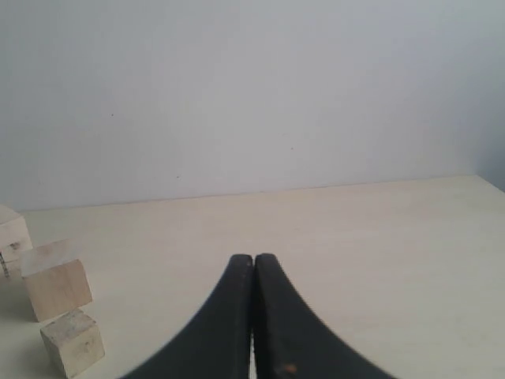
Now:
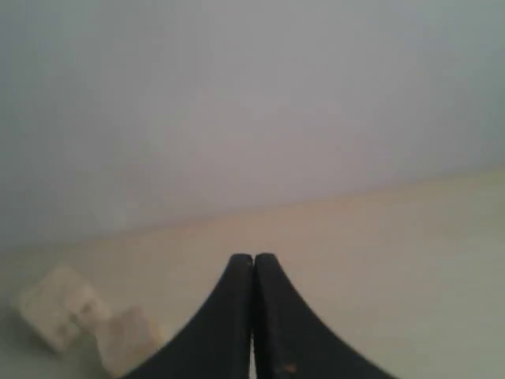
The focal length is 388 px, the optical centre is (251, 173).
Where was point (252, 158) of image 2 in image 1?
[196, 139]
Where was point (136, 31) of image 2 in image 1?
[111, 0]
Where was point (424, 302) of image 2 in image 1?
[333, 253]
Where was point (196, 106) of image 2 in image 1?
[152, 78]
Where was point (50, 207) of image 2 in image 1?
out of view
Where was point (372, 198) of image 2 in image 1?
[299, 192]
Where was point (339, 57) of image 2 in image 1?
[278, 52]
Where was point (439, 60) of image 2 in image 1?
[355, 68]
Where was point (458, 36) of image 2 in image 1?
[370, 50]
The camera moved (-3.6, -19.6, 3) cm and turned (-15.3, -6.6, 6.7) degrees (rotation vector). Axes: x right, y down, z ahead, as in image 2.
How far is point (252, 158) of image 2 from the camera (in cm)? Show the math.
In image 1: (196, 139)
Lens distortion: small
Corrected for the turn = (196, 139) rotated by (15.3, 6.6, -6.7) degrees = (229, 35)
Disparity in y = 35 - 158 = -123 px
Pixels from centre = 35 - 173 = -138 px
Depth = (focal length * move down - pixels from centre * move ahead) / disparity = (388 * (-19.6) - (-138) * 3) / (-123) = (-7604.8 - (-414)) / (-123) = -7190.8 / (-123) = 58.5 cm
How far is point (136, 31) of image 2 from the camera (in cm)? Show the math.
In image 1: (111, 0)
Lens distortion: small
Corrected for the turn = (111, 0) rotated by (15.3, 6.6, -6.7) degrees = (113, -115)
Disparity in y = -115 - 31 = -146 px
Pixels from centre = -115 - 173 = -288 px
Depth = (focal length * move down - pixels from centre * move ahead) / disparity = (388 * (-19.6) - (-288) * 3) / (-146) = (-7604.8 - (-864)) / (-146) = -6740.8 / (-146) = 46.2 cm
